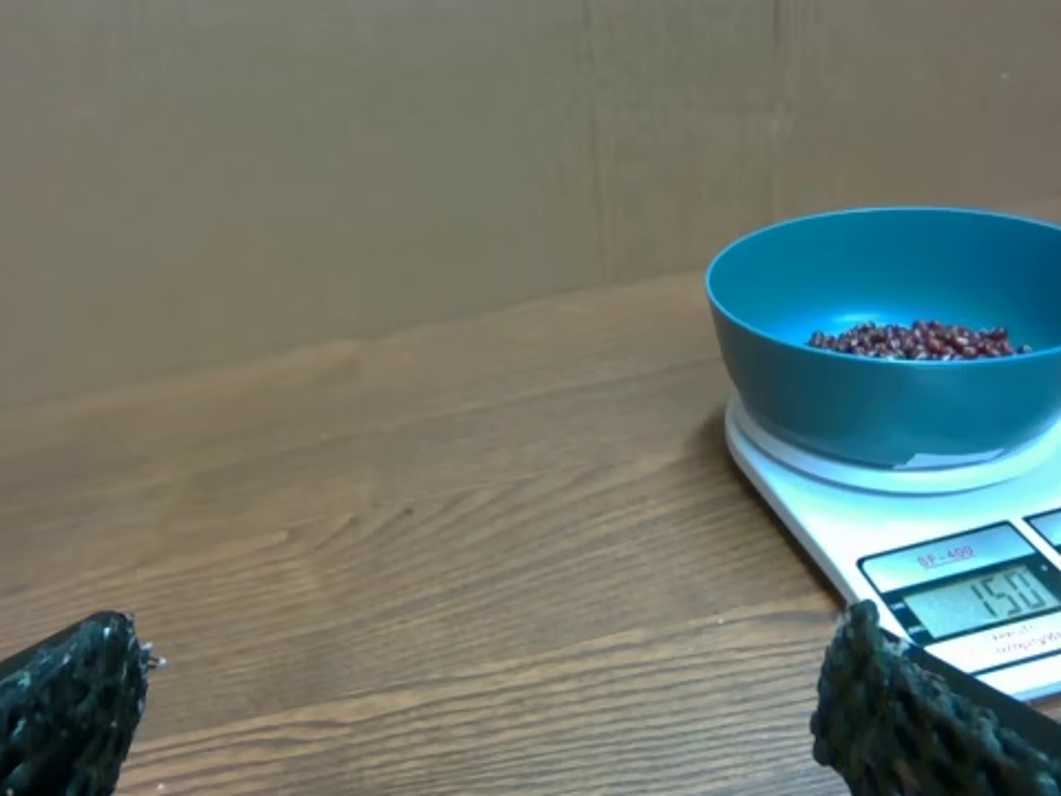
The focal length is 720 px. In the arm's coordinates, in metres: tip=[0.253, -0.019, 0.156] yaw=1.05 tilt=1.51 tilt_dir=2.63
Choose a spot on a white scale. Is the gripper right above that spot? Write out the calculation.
White scale: pixel (1017, 556)
Where the gripper would land: below the picture
Error right in the picture ≈ 0.184 m
Error up in the picture ≈ 0.145 m
Picture right, in the arm's axes = (cos(yaw), sin(yaw)) = (cos(1.05), sin(1.05)) = (0.498, 0.867)
Picture up, in the arm's axes = (-sin(yaw), cos(yaw)) = (-0.867, 0.498)
Move = error right * picture right + error up * picture up = 0.184 * (0.498, 0.867) + 0.145 * (-0.867, 0.498) = (-0.034, 0.232) m
Target = tip + move = (0.253, -0.019) + (-0.034, 0.232) = (0.219, 0.213) m
Distance to move = sqrt((-0.034)^2 + 0.232^2) = 0.234 m
Lined up (within 0.02 m)? 0.234 >= 0.02, so no
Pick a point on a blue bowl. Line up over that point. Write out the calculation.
Blue bowl: pixel (980, 268)
Where the gripper would land: below the picture
Error right in the picture ≈ 0.236 m
Error up in the picture ≈ 0.280 m
Picture right, in the arm's axes = (cos(yaw), sin(yaw)) = (cos(1.05), sin(1.05)) = (0.498, 0.867)
Picture up, in the arm's axes = (-sin(yaw), cos(yaw)) = (-0.867, 0.498)
Move = error right * picture right + error up * picture up = 0.236 * (0.498, 0.867) + 0.280 * (-0.867, 0.498) = (-0.125, 0.344) m
Target = tip + move = (0.253, -0.019) + (-0.125, 0.344) = (0.128, 0.325) m
Distance to move = sqrt((-0.125)^2 + 0.344^2) = 0.366 m
Lined up already (within 0.02 m)? 0.366 >= 0.02, so no
